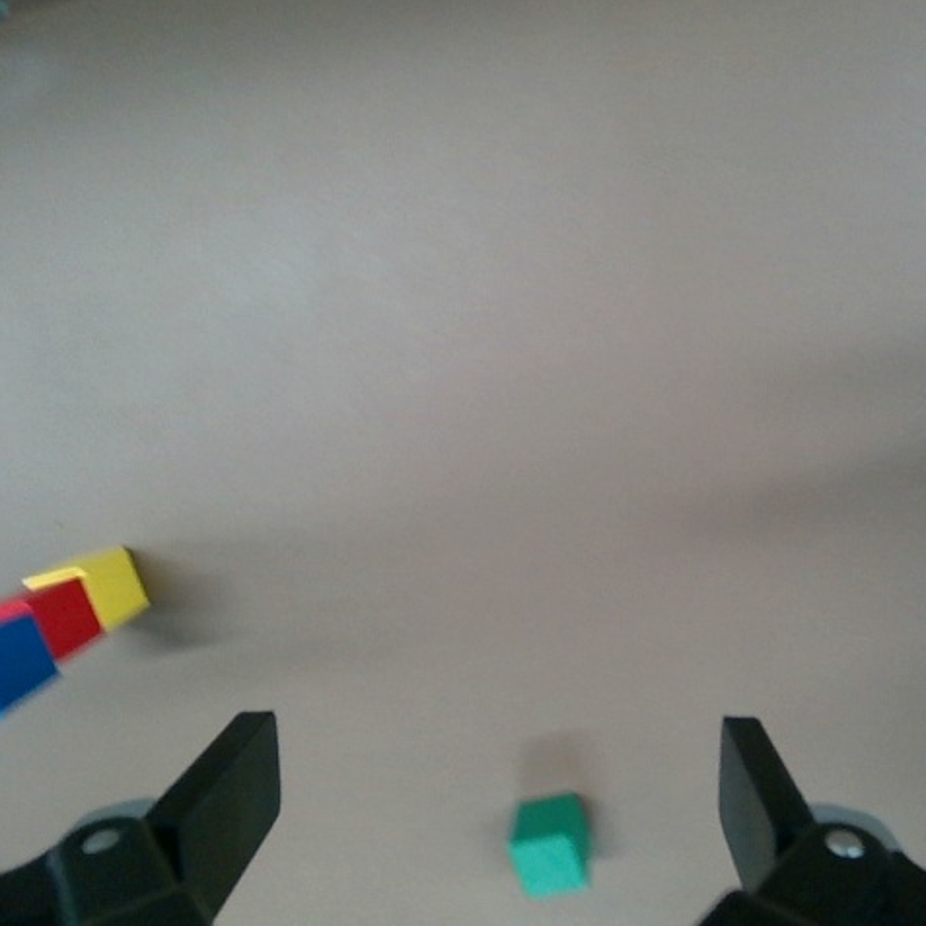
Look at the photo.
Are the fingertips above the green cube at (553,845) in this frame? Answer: yes
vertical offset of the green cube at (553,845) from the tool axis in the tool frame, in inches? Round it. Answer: down: 10 inches
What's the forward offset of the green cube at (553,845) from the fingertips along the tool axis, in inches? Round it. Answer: 14 inches
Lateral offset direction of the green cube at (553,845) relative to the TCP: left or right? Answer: right
